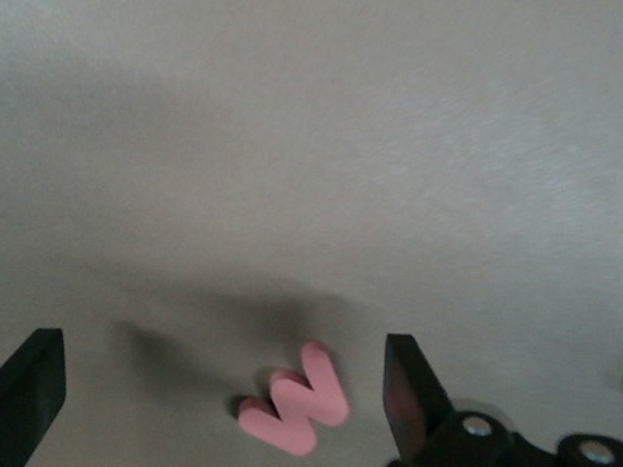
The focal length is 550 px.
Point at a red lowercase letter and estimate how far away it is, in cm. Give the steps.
Position in the image: (293, 403)
Opposite edges: (261, 439), (336, 371)
Apparent size = sqrt((336 - 261)^2 + (439 - 371)^2) = 101 px
Real size: about 3.3 cm
Depth = focal length * real size / apparent size = 550 * 3.3 / 101 = 18.0 cm
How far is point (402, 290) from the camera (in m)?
0.178
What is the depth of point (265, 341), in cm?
17.8
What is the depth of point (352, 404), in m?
0.180
